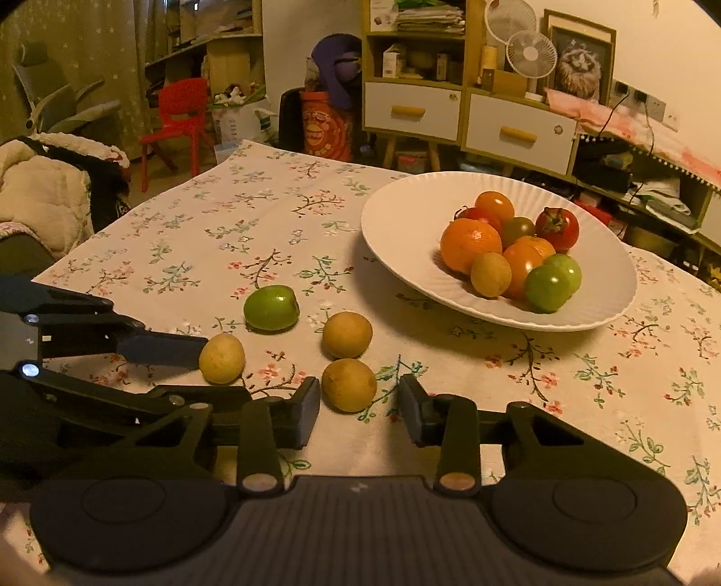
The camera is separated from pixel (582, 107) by 75.0 cm.
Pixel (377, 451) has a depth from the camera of 14.4 cm.
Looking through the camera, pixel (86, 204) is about 41.9 cm away.
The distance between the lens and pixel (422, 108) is 101.2 cm.
